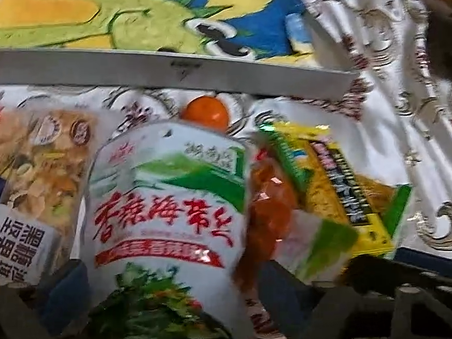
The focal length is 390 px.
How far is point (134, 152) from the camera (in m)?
0.20
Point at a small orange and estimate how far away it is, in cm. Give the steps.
Pixel: (209, 112)
Edge pixels: (187, 104), (229, 118)
Apparent size = sqrt((229 - 187)^2 + (118 - 104)^2) = 44 px
Real size ≈ 3.2 cm
Distance from the camera = focal length * real size / apparent size = 390 * 3.2 / 44 = 28.4 cm
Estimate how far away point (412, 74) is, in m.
0.38
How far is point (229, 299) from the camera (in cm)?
15.2
